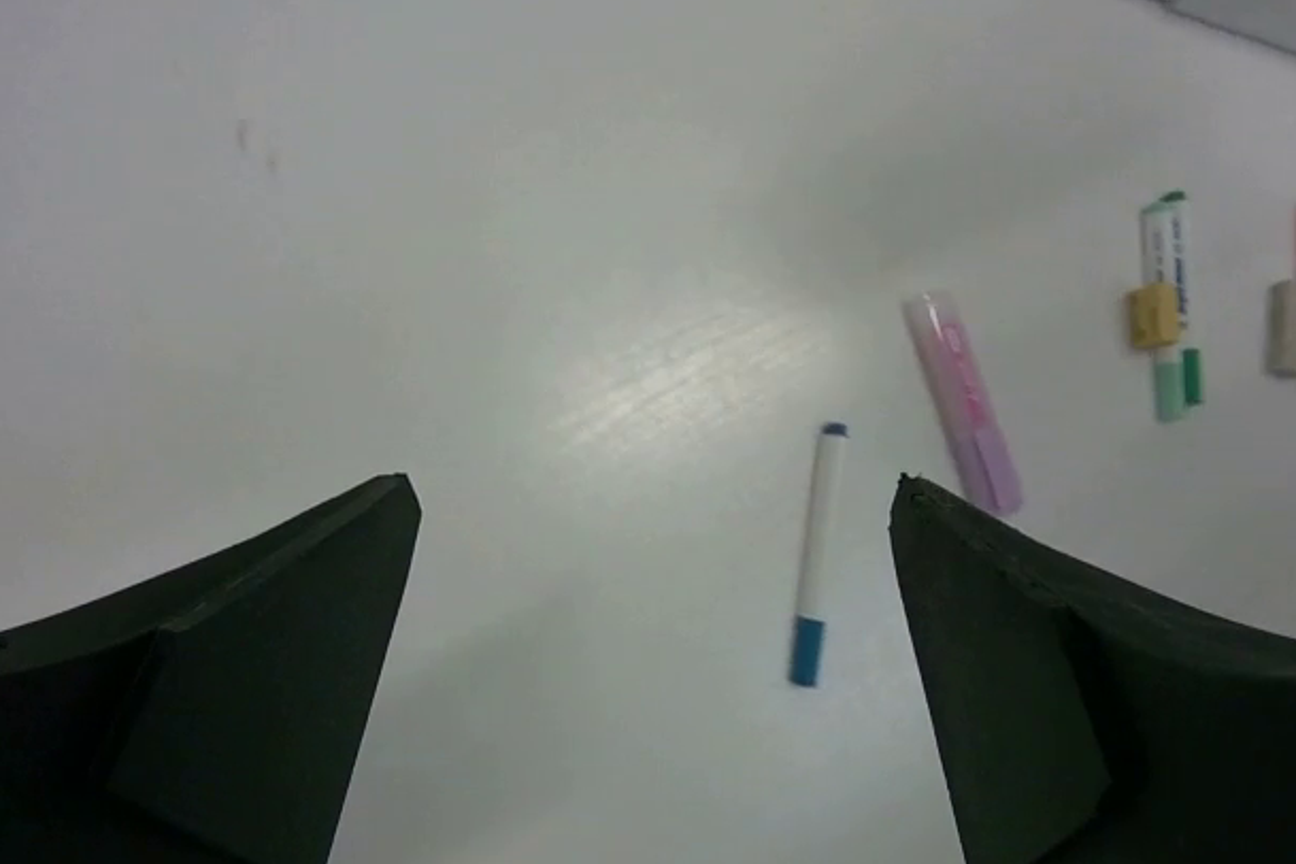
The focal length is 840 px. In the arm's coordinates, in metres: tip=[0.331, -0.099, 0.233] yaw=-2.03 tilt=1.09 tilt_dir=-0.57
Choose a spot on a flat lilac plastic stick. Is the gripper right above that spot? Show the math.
Flat lilac plastic stick: pixel (967, 403)
Where the gripper would land: (556, 540)
Offset right in the picture ≈ 0.199 m
Offset up in the picture ≈ 0.066 m
Picture right, in the arm's axes = (cos(yaw), sin(yaw)) = (cos(-2.03), sin(-2.03)) = (-0.443, -0.896)
Picture up, in the arm's axes = (-sin(yaw), cos(yaw)) = (0.896, -0.443)
Move = offset right · picture right + offset up · picture up = 0.199 · (-0.443, -0.896) + 0.066 · (0.896, -0.443) = (-0.029, -0.208) m
Target = tip + move = (0.331, -0.099) + (-0.029, -0.208) = (0.302, -0.307) m
Distance to move = √((-0.029)² + (-0.208)²) = 0.210 m
Lined up (within 0.02 m)? 0.210 ≥ 0.02, so no
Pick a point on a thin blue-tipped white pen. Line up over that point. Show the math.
Thin blue-tipped white pen: pixel (813, 571)
Where the gripper would land: (556, 540)
Offset right in the picture ≈ 0.121 m
Offset up in the picture ≈ -0.014 m
Picture right, in the arm's axes = (cos(yaw), sin(yaw)) = (cos(-2.03), sin(-2.03)) = (-0.443, -0.896)
Picture up, in the arm's axes = (-sin(yaw), cos(yaw)) = (0.896, -0.443)
Move = offset right · picture right + offset up · picture up = 0.121 · (-0.443, -0.896) + (-0.014) · (0.896, -0.443) = (-0.066, -0.102) m
Target = tip + move = (0.331, -0.099) + (-0.066, -0.102) = (0.265, -0.201) m
Distance to move = √((-0.066)² + (-0.102)²) = 0.121 m
Already lined up (within 0.02 m)? 0.121 ≥ 0.02, so no
